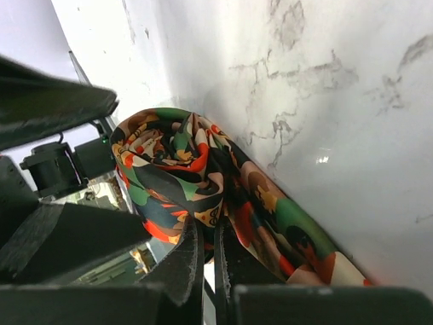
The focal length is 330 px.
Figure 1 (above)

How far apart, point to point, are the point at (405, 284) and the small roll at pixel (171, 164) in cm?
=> 8.7 cm.
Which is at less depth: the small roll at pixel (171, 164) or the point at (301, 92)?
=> The point at (301, 92).
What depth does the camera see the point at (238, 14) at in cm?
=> 9.4 cm.
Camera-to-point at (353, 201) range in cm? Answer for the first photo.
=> 8.0 cm.
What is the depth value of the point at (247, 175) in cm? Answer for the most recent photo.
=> 12.1 cm.
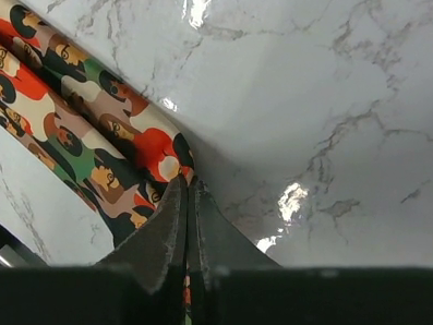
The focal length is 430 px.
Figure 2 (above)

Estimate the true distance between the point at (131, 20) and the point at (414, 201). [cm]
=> 10.3 cm.
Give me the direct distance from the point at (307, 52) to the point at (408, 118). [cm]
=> 3.1 cm.
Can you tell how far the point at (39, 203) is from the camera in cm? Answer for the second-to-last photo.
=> 20.3 cm.
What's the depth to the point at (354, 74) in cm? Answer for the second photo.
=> 11.2 cm.
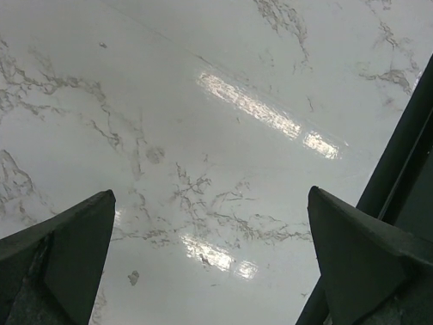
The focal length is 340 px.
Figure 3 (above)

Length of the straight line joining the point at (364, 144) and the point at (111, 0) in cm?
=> 22.7 cm.
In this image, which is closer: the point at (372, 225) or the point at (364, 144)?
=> The point at (372, 225).
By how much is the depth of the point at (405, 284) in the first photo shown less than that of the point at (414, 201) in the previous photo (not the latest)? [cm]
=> 4.8 cm.
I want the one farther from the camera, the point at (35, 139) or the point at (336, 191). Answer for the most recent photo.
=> The point at (336, 191).
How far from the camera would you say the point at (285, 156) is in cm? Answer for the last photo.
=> 26.9 cm.
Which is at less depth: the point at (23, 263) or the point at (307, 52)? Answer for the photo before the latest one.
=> The point at (307, 52).
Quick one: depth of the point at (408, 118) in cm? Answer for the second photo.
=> 11.2 cm.
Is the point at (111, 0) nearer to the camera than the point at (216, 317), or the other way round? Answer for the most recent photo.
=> The point at (111, 0).
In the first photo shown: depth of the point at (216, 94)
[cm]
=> 12.8 cm.
